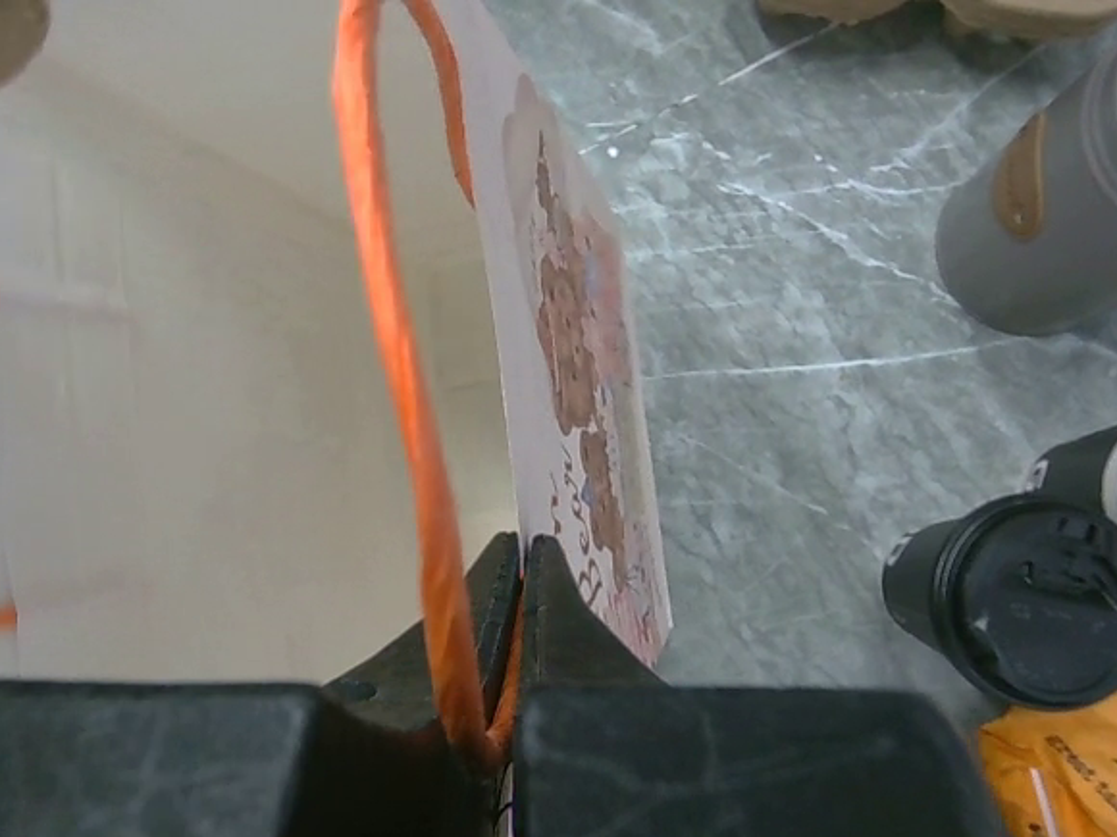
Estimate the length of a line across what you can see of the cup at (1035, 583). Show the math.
Real span ≈ 8.2 cm
Opposite edges: (963, 674), (1092, 513)
Span in the image = √((1092 − 963)² + (674 − 513)²) = 206 px
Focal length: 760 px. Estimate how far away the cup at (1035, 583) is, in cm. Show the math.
Depth = focal length × real span / span in the image = 760 × 8.2 / 206 = 30.3 cm
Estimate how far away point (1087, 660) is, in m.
0.302
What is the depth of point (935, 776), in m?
0.032
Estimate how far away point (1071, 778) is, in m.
0.395
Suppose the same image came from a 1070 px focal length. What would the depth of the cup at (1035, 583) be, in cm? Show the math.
Depth = focal length × real span / span in the image = 1070 × 8.2 / 206 = 42.6 cm
